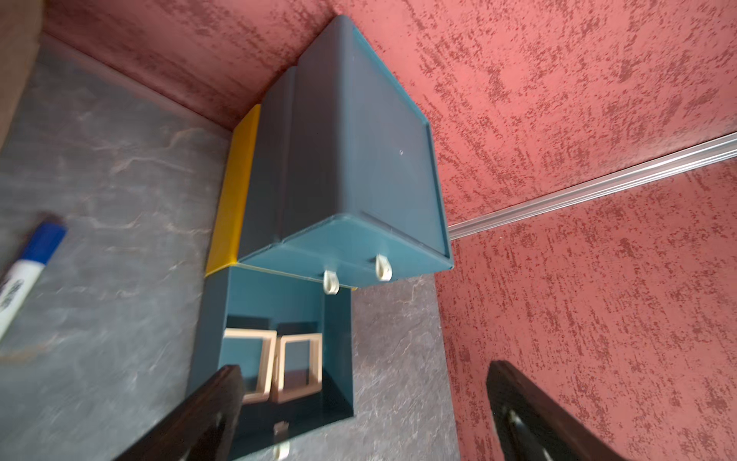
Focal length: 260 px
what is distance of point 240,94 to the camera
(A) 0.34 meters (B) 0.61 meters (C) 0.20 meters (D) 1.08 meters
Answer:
(A) 0.34 meters
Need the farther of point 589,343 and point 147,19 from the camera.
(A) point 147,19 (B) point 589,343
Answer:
(B) point 589,343
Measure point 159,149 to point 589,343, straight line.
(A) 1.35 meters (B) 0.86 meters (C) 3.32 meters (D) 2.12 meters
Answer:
(B) 0.86 meters
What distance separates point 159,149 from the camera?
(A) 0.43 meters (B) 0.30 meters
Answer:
(B) 0.30 meters
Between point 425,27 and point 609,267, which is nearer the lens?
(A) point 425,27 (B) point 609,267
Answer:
(A) point 425,27
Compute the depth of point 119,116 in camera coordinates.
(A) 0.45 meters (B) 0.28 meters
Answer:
(B) 0.28 meters
